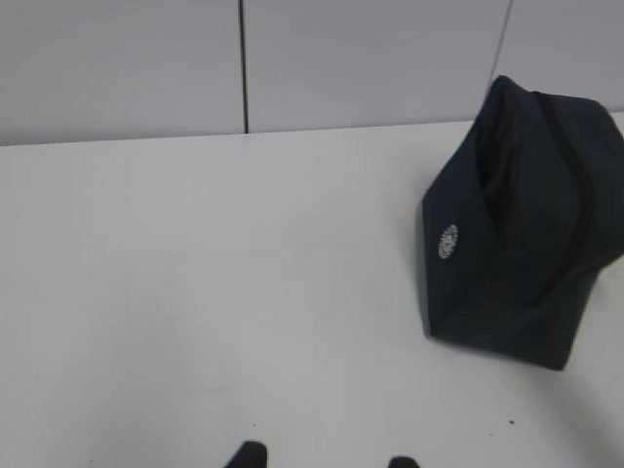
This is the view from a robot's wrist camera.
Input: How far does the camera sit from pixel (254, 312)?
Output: 43.8 cm
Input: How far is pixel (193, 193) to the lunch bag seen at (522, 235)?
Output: 35.0 cm
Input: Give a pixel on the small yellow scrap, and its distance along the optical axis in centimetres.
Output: No small yellow scrap in this image
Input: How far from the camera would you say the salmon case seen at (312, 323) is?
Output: Salmon case not found
